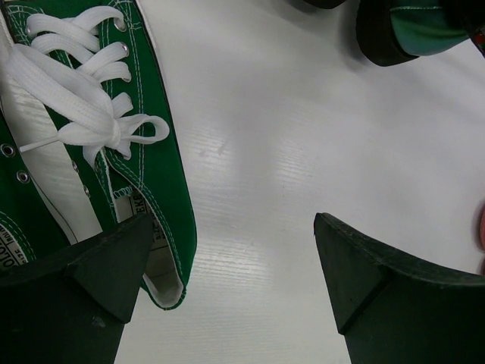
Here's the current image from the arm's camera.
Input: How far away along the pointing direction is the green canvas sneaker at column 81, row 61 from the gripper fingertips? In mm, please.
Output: 84 millimetres
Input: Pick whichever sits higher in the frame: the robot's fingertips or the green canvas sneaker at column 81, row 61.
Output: The green canvas sneaker at column 81, row 61
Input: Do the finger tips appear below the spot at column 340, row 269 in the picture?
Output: No
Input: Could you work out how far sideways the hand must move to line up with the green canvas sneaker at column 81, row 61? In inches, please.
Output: Left by 3.5 inches
